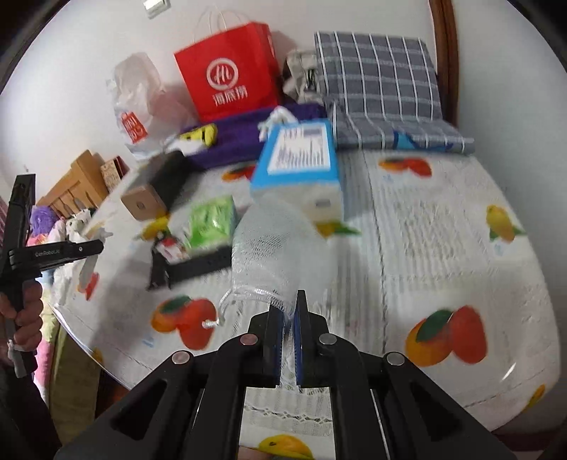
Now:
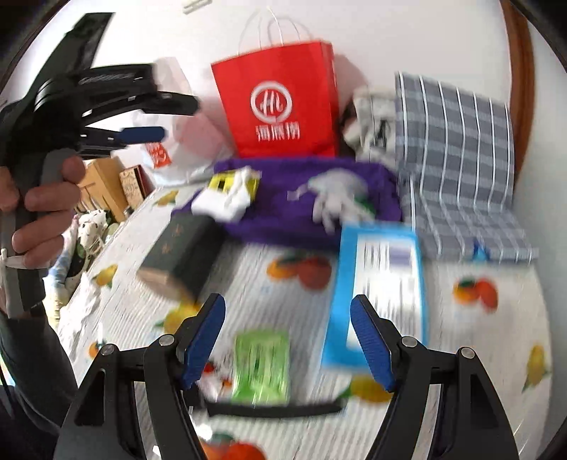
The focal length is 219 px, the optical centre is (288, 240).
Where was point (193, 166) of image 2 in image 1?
[165, 134]
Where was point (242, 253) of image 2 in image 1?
[204, 175]
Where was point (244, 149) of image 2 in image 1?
[205, 115]
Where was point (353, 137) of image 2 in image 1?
[291, 89]
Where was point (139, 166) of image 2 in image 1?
[118, 157]
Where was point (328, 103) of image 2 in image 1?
[266, 66]
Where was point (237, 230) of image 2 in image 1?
[200, 158]
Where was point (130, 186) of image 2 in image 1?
[111, 177]
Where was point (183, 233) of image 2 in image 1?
[158, 163]
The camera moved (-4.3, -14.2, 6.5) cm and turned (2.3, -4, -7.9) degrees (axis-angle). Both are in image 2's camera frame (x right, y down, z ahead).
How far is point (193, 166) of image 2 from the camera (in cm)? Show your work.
Match in image 1: (165, 134)
Lens distortion: too large to triangulate
Estimated depth ≈ 45.2 cm
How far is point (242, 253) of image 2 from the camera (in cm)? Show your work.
Match in image 1: (204, 175)
Lens distortion: too large to triangulate
Estimated depth ≈ 31.6 cm
